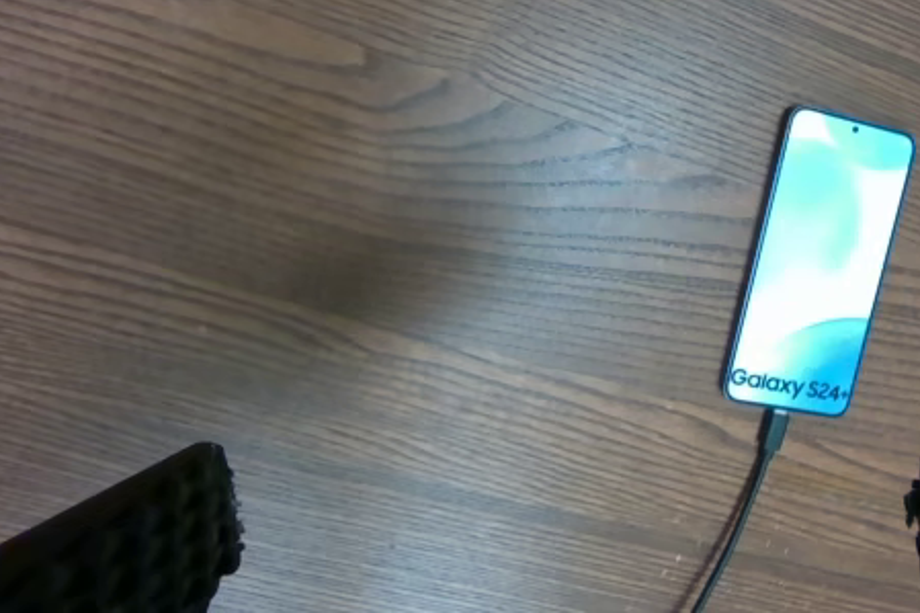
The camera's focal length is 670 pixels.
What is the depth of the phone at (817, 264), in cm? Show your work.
Actual size ≈ 15.6 cm
Endpoints: (782, 408), (854, 119)
Apparent size = sqrt((854 - 782)^2 + (408 - 119)^2) = 298 px
Distance from the camera = focal length * actual size / apparent size = 670 * 15.6 / 298 = 35.1 cm
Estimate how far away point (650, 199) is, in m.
0.34
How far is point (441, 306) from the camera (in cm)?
32.5
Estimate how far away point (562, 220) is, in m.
0.33
